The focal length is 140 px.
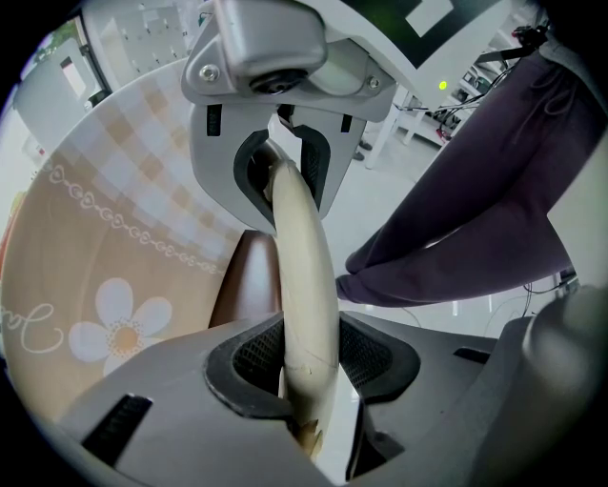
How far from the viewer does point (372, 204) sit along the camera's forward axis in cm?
92.0

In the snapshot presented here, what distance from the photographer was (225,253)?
1.155 ft

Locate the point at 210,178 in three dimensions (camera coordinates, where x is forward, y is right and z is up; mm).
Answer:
(70, -54, 37)

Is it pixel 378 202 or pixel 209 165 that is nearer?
pixel 209 165

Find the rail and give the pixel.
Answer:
(302, 275)

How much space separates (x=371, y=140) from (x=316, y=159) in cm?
155.9

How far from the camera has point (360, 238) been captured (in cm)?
84.1

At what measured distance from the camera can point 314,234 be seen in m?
0.09

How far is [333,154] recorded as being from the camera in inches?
3.38

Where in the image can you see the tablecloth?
[113,275]

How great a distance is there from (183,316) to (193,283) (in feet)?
0.25

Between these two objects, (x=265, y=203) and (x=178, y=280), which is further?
(x=178, y=280)

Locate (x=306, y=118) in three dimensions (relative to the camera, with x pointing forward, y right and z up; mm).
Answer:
(63, 1, 67)

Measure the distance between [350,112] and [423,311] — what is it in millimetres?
1056

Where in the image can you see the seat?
[249,285]

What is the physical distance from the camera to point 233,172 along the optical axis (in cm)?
7.2

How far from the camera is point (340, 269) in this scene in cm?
78.2

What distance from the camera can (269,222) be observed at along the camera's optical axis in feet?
0.38

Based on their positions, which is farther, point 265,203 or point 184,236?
point 184,236
